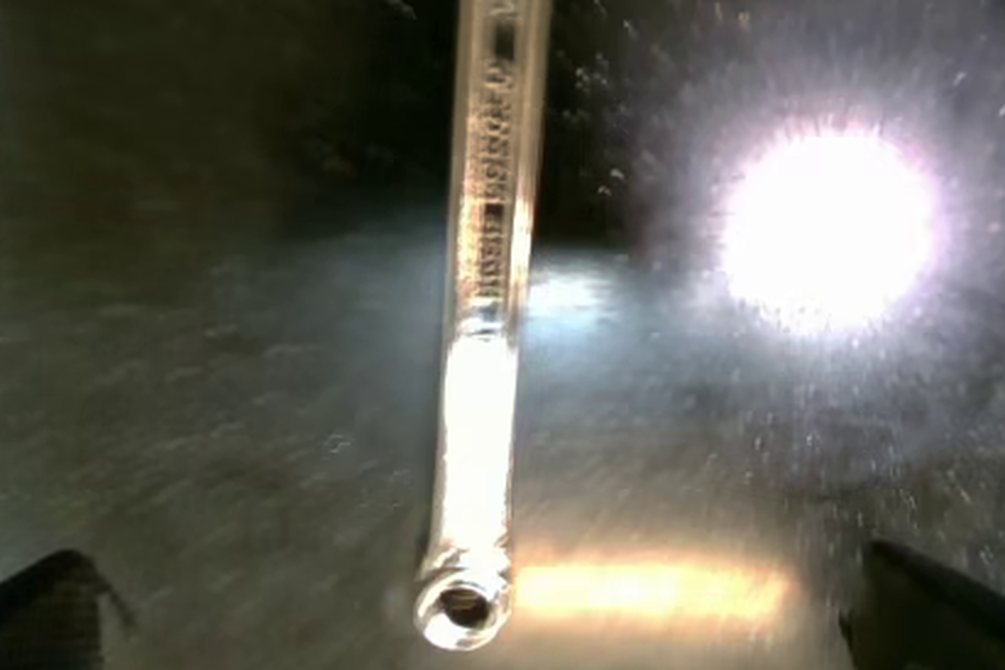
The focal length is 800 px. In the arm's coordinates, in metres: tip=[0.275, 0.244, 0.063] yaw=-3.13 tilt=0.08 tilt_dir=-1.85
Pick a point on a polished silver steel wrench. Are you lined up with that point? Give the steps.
Polished silver steel wrench: at (497, 172)
Spot straight below the gripper: (468, 384)
Offset right in the image ≈ 0.005 m
Offset up in the image ≈ 0.040 m
Image right, in the arm's axes = (cos(yaw), sin(yaw)) = (cos(-3.13), sin(-3.13)) = (-1.000, -0.012)
Image up, in the arm's axes = (-sin(yaw), cos(yaw)) = (0.012, -1.000)
Move = offset right × image right + offset up × image up = 0.005 × (-1.000, -0.012) + 0.040 × (0.012, -1.000) = (-0.005, -0.040) m
Goal = tip + move = (0.275, 0.244) + (-0.005, -0.040) = (0.270, 0.204) m
Distance to move = √((-0.005)² + (-0.040)²) = 0.040 m
Lined up (within 0.02 m)? 0.040 ≥ 0.02, so no
